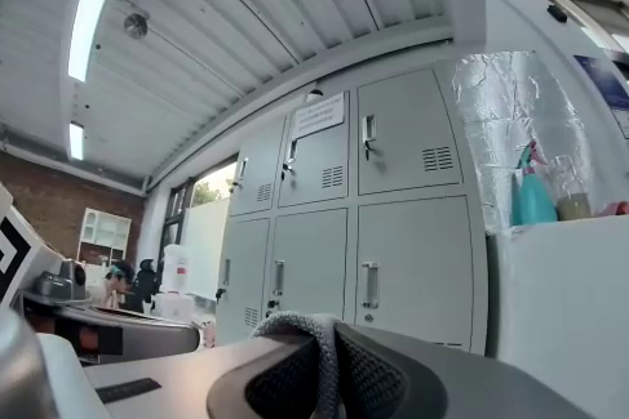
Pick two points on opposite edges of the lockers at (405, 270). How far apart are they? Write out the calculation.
Actual span ≈ 24.8 cm
Opposite edges: (359, 270), (469, 270)
Apparent span = 469 - 359 = 110 px
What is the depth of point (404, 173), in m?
0.48
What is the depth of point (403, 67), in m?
1.12
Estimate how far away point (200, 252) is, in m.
2.16
